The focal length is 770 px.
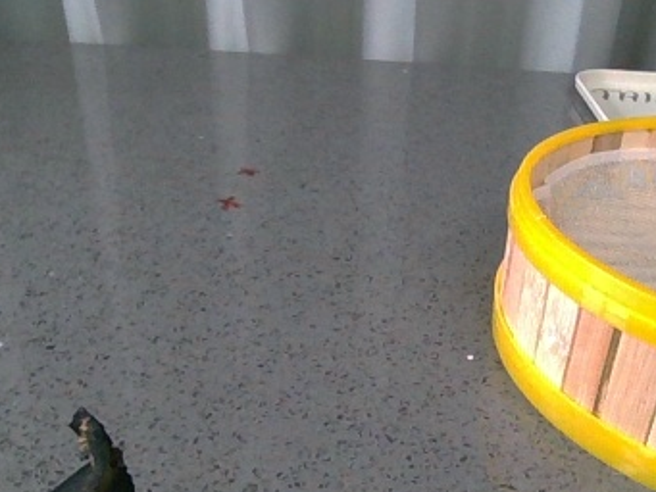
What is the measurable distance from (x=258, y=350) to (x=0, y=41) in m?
0.593

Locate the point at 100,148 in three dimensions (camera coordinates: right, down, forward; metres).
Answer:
(-0.148, -0.062, 0.520)

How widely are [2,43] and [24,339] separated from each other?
0.536 m

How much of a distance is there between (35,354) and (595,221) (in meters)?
0.251

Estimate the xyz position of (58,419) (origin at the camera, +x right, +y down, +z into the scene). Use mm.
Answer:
(-96, 62, 275)

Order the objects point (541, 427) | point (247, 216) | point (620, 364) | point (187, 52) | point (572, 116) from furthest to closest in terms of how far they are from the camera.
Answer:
1. point (187, 52)
2. point (572, 116)
3. point (247, 216)
4. point (541, 427)
5. point (620, 364)

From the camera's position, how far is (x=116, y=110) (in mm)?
593

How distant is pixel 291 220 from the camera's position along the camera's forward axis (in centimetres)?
42.5

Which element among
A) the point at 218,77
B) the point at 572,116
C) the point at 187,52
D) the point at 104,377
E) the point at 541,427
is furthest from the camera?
the point at 187,52

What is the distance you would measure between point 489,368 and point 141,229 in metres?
0.203

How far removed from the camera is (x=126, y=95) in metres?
0.630

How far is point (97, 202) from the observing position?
0.442m

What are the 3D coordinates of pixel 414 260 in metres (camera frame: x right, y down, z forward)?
(0.044, 0.008, 0.386)

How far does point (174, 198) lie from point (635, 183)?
0.828 ft

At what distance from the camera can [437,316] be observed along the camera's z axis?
1.114ft

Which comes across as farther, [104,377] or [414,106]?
[414,106]

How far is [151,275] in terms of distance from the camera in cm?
36.9

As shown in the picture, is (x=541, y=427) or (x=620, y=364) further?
(x=541, y=427)

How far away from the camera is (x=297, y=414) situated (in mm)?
279

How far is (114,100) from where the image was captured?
2.011ft

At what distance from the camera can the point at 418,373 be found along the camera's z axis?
0.301m

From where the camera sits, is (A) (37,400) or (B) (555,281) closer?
(B) (555,281)

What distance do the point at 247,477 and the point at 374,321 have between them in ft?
0.348
